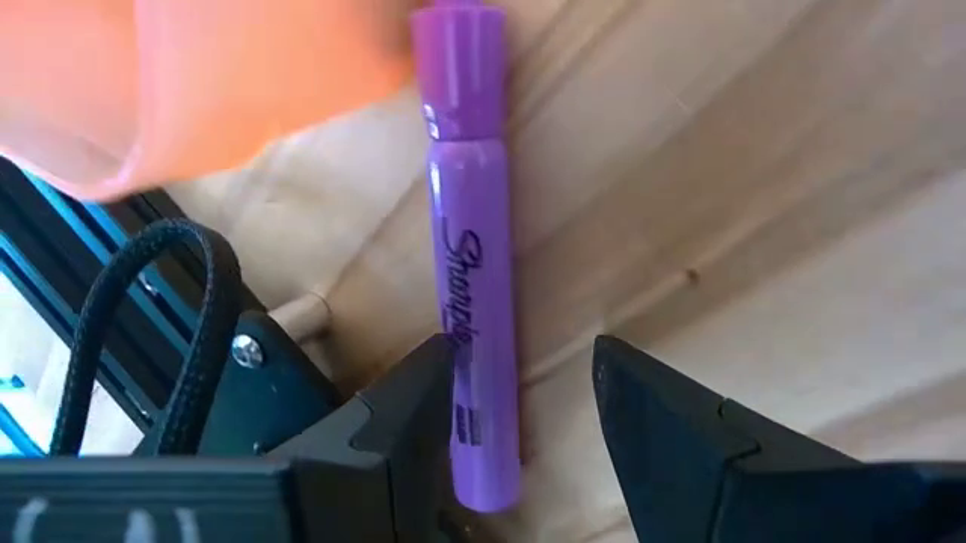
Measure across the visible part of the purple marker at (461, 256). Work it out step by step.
Actual size ≈ 1.6 cm
Opposite edges: (435, 258), (510, 253)
Size in the image = sqrt((510 - 435)^2 + (258 - 253)^2) = 75 px
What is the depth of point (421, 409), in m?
0.073
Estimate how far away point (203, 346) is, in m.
0.100
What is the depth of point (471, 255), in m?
0.104
